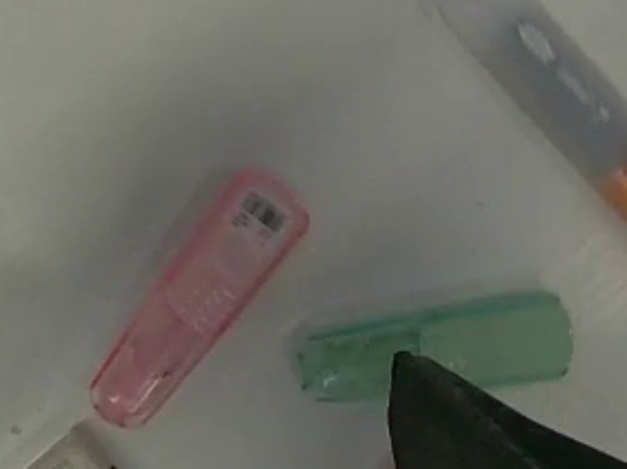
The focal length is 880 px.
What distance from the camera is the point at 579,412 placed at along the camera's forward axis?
0.958ft

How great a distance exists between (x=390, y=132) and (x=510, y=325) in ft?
0.227

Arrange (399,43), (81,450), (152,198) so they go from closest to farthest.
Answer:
(81,450) → (152,198) → (399,43)

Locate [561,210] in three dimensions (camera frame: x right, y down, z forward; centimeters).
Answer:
(7.7, -0.7, 29.1)

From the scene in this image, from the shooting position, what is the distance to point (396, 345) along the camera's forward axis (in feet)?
0.873

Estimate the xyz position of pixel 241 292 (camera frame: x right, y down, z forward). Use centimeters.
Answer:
(-2.1, 1.7, 25.4)

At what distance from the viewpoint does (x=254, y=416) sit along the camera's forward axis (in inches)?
10.41

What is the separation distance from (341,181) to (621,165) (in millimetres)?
85

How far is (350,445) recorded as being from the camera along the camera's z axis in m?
0.272

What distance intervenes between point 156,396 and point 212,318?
0.028m

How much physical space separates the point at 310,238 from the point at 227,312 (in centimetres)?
3.6

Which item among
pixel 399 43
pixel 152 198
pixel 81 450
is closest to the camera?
pixel 81 450

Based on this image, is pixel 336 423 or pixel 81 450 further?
pixel 336 423

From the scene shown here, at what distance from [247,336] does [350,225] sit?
1.82 inches

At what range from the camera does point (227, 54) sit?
0.263 m

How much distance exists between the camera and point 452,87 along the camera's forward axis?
0.924ft

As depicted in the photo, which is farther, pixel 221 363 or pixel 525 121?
pixel 525 121

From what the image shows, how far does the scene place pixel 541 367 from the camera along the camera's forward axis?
277mm

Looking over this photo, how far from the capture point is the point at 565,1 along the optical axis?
29.2 centimetres

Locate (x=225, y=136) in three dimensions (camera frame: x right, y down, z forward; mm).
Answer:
(-27, -29, 263)

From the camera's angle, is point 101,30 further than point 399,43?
No

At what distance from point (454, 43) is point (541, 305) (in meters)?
0.085

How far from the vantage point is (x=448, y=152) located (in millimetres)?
281
